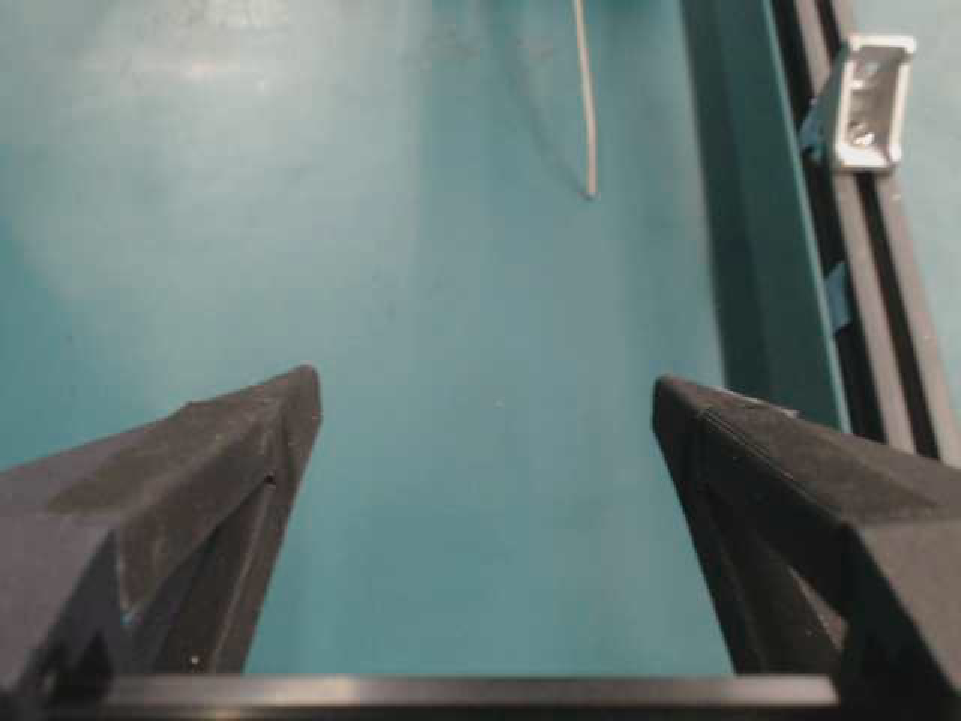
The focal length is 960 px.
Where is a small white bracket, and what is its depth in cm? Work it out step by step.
Position in the image: (870, 102)
Edge pixels: (847, 171), (865, 35)
Apparent size = √((865 − 847)² + (171 − 35)²) = 137 px
Physical size ≈ 3.8 cm
Distance from the camera = focal length × physical size ÷ apparent size = 960 × 3.8 ÷ 137 = 26.6 cm
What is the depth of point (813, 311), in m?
0.30
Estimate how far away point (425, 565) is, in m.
0.26
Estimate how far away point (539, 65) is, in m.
0.35
